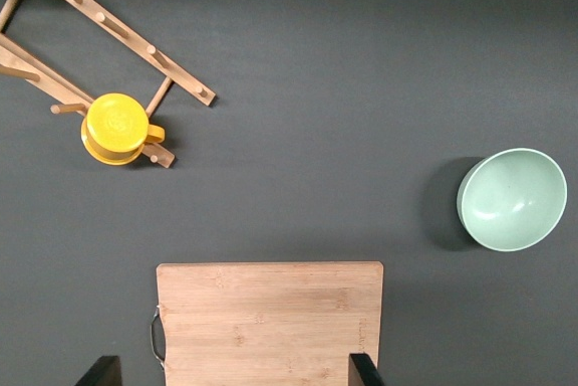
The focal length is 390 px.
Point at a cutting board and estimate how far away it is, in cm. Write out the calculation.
Position in the image: (261, 336)
Edges: (165, 335), (378, 335)
Span in pixels = 378 - 165 = 213 px
Physical span: about 32.5 cm
Depth = focal length * physical span / span in pixels = 390 * 32.5 / 213 = 59.5 cm
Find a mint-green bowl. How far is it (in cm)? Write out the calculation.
Position in the image: (511, 200)
Edges: (493, 156), (533, 245)
Span in pixels = sqrt((533 - 493)^2 + (245 - 156)^2) = 98 px
Physical span: about 12.9 cm
Depth = focal length * physical span / span in pixels = 390 * 12.9 / 98 = 51.3 cm
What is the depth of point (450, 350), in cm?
60.1
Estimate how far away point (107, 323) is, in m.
0.60
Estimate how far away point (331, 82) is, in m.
0.52
